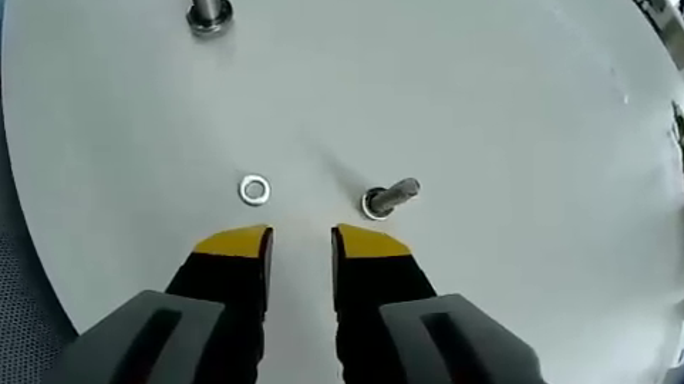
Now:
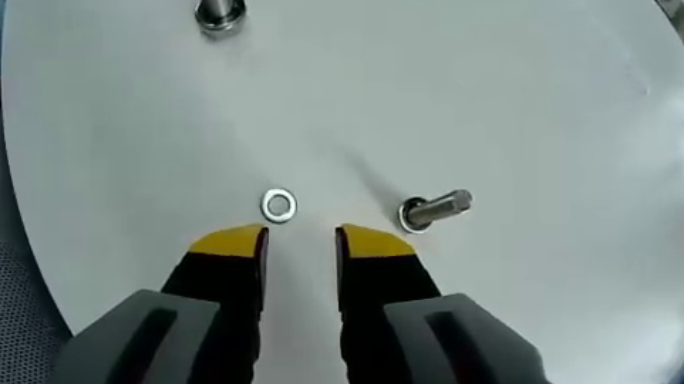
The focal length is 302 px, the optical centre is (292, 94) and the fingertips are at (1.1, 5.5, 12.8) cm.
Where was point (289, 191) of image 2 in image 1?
[265, 178]
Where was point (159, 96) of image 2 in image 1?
[152, 91]
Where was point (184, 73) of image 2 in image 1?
[175, 70]
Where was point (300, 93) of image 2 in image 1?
[280, 92]
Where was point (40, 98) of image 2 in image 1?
[39, 91]
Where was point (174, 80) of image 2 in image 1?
[166, 77]
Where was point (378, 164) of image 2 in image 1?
[352, 159]
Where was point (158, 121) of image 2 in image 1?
[151, 115]
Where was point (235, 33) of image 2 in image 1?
[222, 34]
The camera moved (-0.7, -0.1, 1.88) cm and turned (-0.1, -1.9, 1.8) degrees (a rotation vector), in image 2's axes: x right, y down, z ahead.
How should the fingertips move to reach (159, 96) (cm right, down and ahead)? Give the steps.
In image 1: (152, 91)
Lens distortion: small
With the camera's turn undone = (152, 91) rotated by (0.1, 1.9, -1.8) degrees = (164, 95)
Parallax in x = 164 - 159 = 5 px, too small to triangulate
Estimated depth ≈ 18.6 cm
Right of the camera ≈ -8.8 cm
Down from the camera ≈ 0.1 cm
From the fingertips = (right, down, depth) - fingertips = (-8.8, 0.1, 18.6) - (1.1, 5.5, 12.8) = (-9.9, -5.4, 5.8) cm
Between the fingers? no
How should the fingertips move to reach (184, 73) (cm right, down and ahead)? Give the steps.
In image 1: (175, 70)
Lens distortion: small
With the camera's turn undone = (175, 70) rotated by (0.1, 1.9, -1.8) degrees = (186, 73)
Parallax in x = 186 - 184 = 2 px, too small to triangulate
Estimated depth ≈ 19.5 cm
Right of the camera ≈ -7.3 cm
Down from the camera ≈ -1.4 cm
From the fingertips = (right, down, depth) - fingertips = (-7.3, -1.4, 19.5) - (1.1, 5.5, 12.8) = (-8.4, -6.9, 6.7) cm
Between the fingers? no
